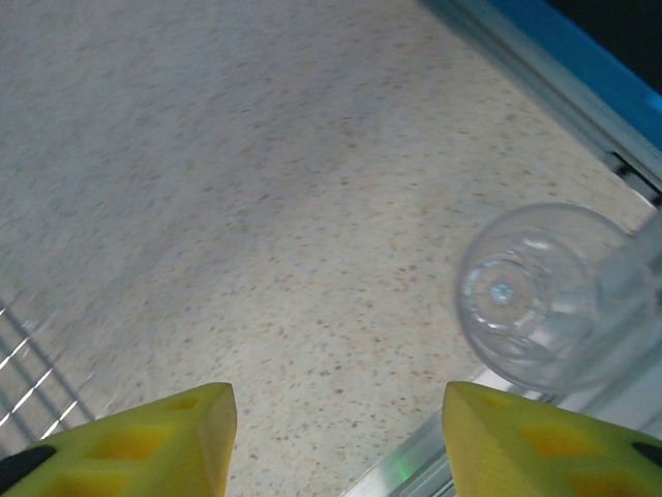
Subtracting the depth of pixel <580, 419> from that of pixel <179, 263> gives 9.1 inches.
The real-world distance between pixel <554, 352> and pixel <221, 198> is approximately 9.9 inches.
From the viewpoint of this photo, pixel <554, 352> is 10.1 inches away.
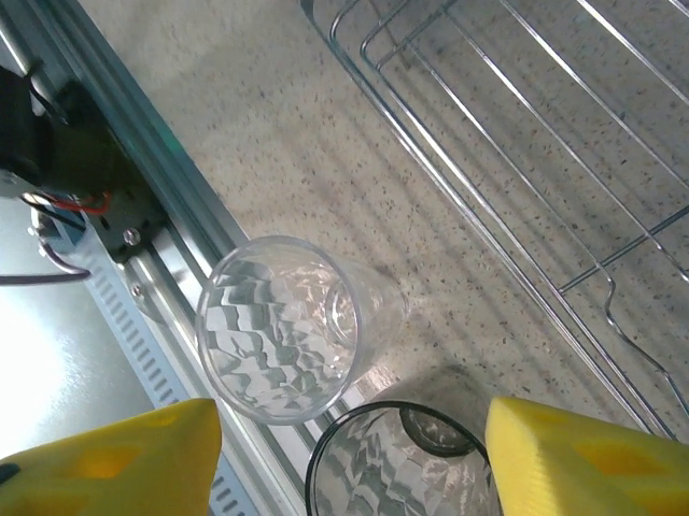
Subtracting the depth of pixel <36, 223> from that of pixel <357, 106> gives -4.6 inches.
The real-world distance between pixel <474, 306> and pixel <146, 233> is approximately 11.4 inches.
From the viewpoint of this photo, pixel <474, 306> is 11.4 inches away.
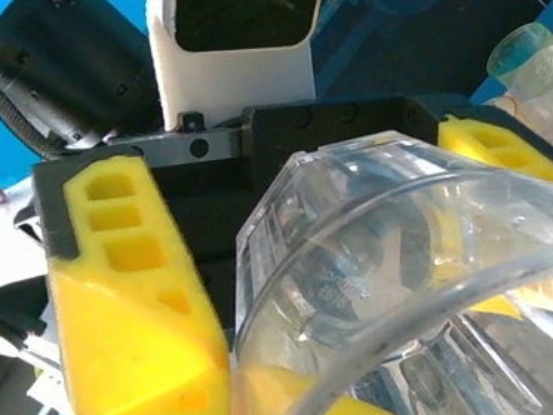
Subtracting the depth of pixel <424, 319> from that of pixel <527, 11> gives 29.4 inches.
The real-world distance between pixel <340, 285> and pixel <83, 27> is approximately 7.0 inches.
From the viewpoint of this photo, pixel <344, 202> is 3.7 inches away.
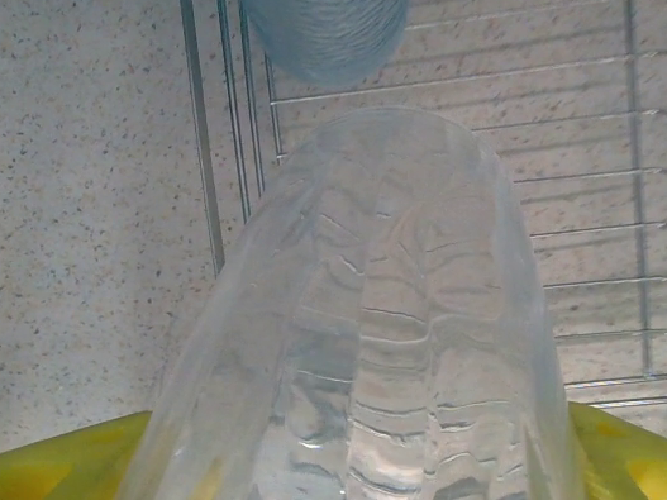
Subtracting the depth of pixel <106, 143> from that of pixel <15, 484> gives -9.4 inches.
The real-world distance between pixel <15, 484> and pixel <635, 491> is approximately 3.3 inches.
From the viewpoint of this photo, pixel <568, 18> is 11.2 inches away.
